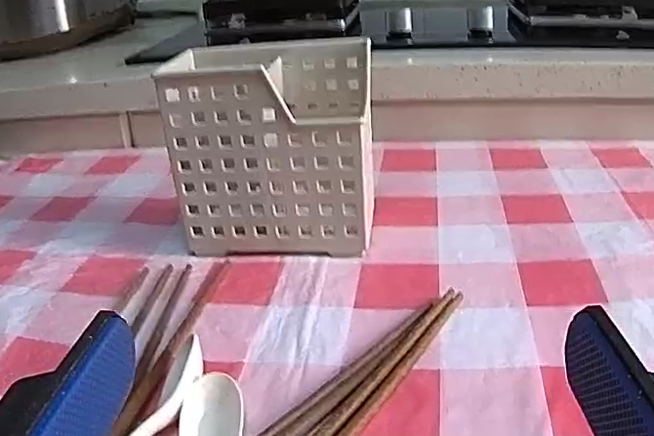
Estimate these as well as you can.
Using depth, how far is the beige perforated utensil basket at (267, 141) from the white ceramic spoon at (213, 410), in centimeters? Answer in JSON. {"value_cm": 19.6}
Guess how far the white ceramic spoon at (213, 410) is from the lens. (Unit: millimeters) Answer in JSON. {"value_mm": 283}
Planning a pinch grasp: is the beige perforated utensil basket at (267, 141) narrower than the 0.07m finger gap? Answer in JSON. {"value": false}
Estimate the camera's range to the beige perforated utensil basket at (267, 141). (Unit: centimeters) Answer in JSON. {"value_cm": 42.0}
